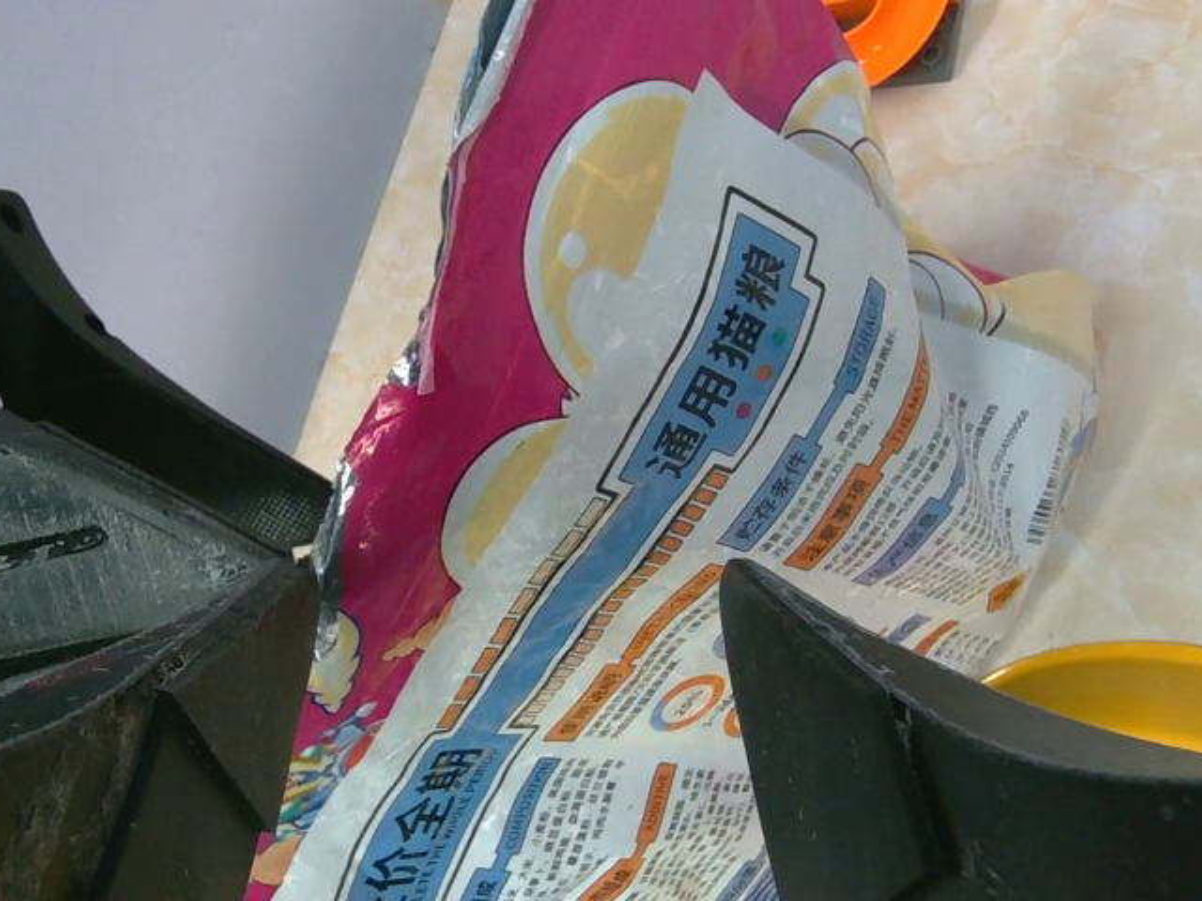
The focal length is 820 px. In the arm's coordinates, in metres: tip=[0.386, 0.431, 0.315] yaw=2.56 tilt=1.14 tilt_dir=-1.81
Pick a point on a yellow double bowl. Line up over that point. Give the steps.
Yellow double bowl: pixel (1199, 699)
Where the gripper would land: (622, 571)
Offset right in the picture ≈ 0.112 m
Offset up in the picture ≈ -0.045 m
Picture right, in the arm's axes = (cos(yaw), sin(yaw)) = (cos(2.56), sin(2.56)) = (-0.836, 0.549)
Picture up, in the arm's axes = (-sin(yaw), cos(yaw)) = (-0.549, -0.836)
Move = offset right × picture right + offset up × picture up = 0.112 × (-0.836, 0.549) + (-0.045) × (-0.549, -0.836) = (-0.069, 0.099) m
New position = tip + move = (0.386, 0.431) + (-0.069, 0.099) = (0.317, 0.530) m
Length of the move = √((-0.069)² + 0.099²) = 0.121 m
Lined up before the move (within 0.02 m)? 0.121 ≥ 0.02, so no
